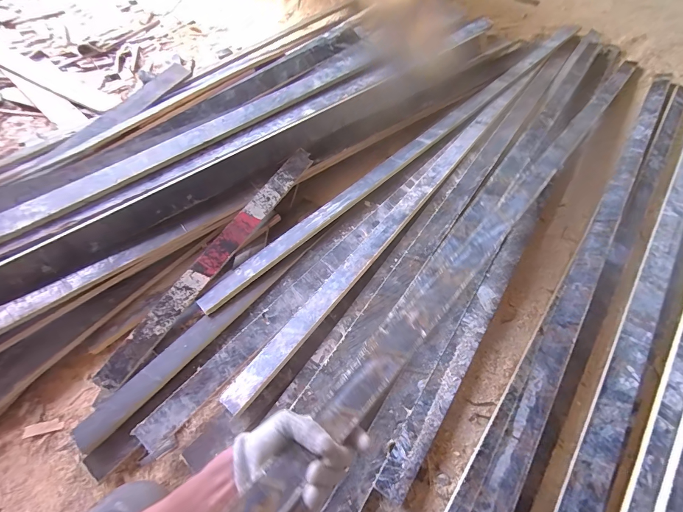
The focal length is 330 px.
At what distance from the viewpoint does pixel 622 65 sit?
47.06 inches

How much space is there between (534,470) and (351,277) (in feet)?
1.430

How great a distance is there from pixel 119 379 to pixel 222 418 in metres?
0.211

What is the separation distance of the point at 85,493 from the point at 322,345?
43.8cm

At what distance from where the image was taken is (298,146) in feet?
2.814

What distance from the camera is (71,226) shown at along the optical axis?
0.660 m

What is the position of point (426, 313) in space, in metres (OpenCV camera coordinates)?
(0.132, 0.090, 0.520)

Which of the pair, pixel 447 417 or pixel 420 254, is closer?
pixel 447 417

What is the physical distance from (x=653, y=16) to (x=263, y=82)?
1.681 meters

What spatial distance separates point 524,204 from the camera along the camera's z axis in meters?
0.701

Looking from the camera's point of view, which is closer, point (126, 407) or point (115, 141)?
point (126, 407)

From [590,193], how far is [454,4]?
826 millimetres

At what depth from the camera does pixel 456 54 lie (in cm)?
107.6

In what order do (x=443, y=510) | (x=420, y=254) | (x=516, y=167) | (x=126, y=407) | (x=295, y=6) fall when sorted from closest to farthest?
(x=443, y=510), (x=126, y=407), (x=420, y=254), (x=516, y=167), (x=295, y=6)

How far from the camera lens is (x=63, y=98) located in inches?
45.17

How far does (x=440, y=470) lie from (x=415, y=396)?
0.378 feet

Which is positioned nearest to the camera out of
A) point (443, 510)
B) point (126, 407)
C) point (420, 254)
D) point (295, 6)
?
point (443, 510)

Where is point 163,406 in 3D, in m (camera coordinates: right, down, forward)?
(-0.295, 0.249, 0.551)

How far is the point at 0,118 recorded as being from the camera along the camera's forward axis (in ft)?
3.443

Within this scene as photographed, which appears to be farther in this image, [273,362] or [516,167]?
[516,167]

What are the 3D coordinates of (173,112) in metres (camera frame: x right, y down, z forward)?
(-0.481, -0.413, 0.957)

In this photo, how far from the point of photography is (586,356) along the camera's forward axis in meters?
0.620

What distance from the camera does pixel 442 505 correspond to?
1.678 feet
